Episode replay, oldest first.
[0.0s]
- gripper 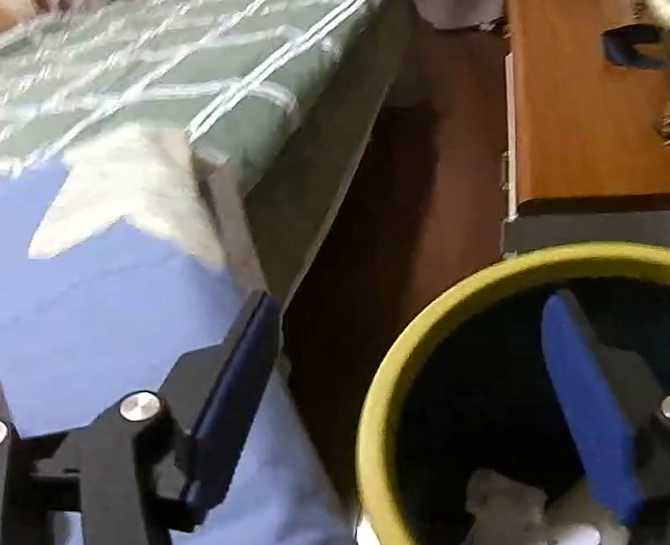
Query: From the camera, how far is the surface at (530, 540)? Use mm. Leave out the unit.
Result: 302
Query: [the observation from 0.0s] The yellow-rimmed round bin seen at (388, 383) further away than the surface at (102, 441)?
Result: yes
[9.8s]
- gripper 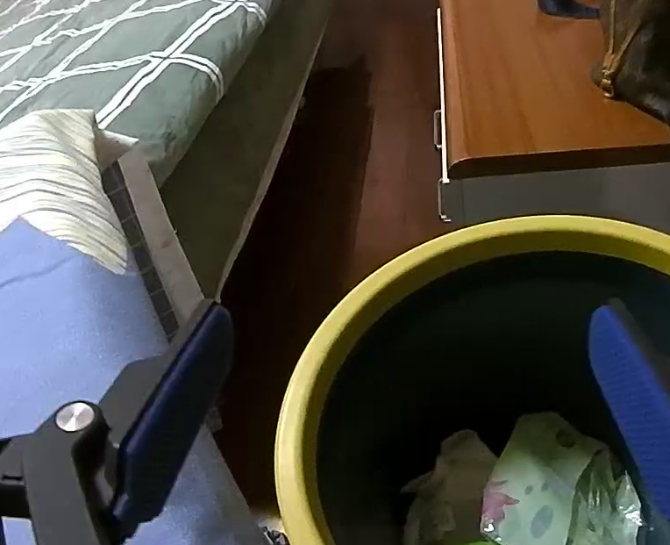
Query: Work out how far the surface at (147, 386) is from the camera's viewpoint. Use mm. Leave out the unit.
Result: 90
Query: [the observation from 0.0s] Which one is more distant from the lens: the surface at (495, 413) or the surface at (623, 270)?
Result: surface at (495, 413)
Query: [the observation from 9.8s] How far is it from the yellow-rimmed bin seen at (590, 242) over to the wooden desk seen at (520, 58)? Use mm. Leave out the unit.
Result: 480
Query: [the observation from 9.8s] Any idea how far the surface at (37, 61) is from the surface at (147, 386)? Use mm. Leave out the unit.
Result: 1334
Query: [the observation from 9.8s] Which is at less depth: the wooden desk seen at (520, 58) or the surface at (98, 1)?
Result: wooden desk seen at (520, 58)
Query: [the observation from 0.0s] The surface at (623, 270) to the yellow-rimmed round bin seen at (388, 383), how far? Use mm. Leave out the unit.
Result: 151
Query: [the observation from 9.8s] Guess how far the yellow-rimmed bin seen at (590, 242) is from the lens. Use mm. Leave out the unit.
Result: 258
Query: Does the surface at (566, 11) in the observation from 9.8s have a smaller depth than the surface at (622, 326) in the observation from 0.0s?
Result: no
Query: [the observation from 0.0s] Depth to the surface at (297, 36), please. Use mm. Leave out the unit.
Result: 1129
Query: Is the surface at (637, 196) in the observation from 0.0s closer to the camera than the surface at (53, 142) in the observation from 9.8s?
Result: no
